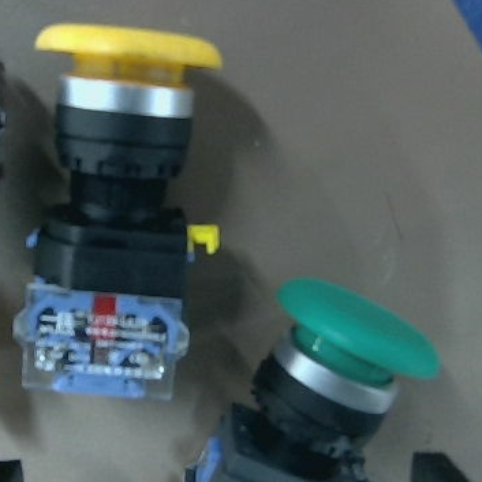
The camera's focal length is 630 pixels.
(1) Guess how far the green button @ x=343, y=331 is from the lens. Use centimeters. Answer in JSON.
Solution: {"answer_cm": 12.9}
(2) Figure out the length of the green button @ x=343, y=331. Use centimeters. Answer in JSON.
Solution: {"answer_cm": 3.5}
